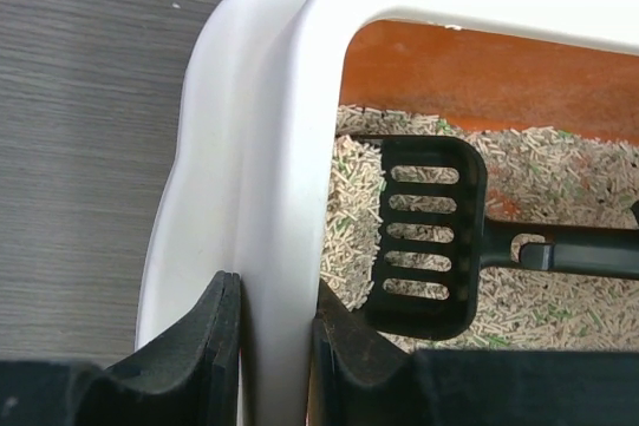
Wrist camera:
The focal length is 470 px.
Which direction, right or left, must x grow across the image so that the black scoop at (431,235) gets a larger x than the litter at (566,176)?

Left.

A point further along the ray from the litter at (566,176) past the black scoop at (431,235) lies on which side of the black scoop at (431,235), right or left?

Left.

